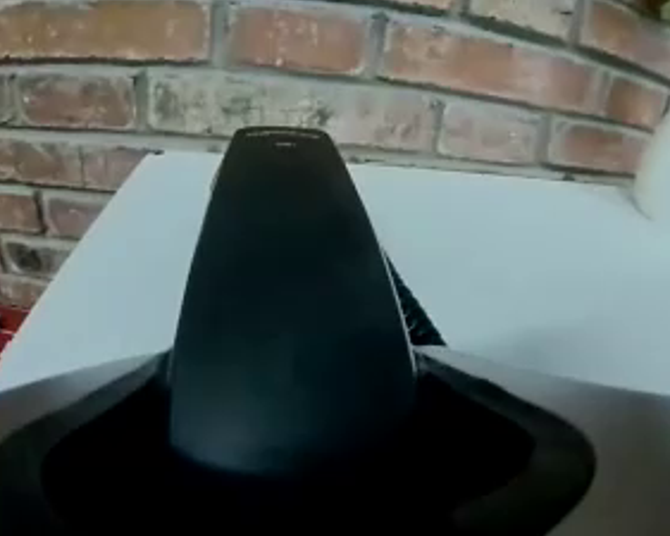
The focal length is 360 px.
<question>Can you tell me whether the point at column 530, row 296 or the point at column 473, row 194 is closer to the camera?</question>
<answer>point at column 530, row 296</answer>
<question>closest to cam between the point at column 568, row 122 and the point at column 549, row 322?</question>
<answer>point at column 549, row 322</answer>
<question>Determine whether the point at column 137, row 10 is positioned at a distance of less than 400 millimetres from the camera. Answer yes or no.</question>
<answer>yes</answer>
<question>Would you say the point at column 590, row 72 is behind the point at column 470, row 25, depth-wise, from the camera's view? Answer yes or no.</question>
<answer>yes</answer>
